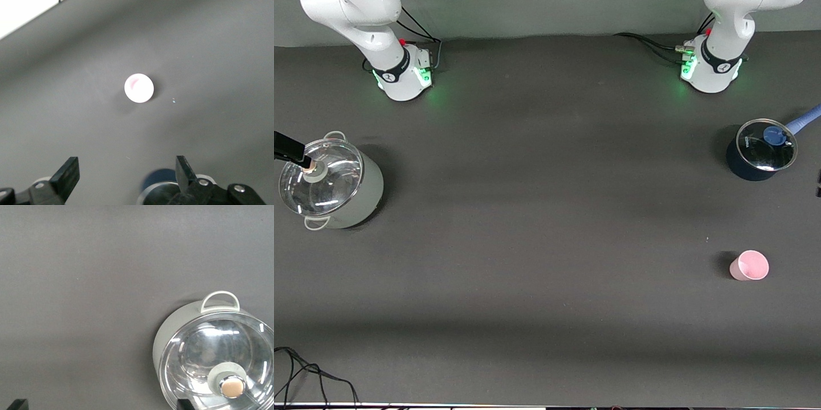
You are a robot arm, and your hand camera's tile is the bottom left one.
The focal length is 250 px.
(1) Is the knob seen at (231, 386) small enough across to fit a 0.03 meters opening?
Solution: No.
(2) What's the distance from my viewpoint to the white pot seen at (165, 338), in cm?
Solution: 51
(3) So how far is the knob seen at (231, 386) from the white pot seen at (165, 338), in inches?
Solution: 6
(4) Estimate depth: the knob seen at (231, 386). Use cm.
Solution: 42
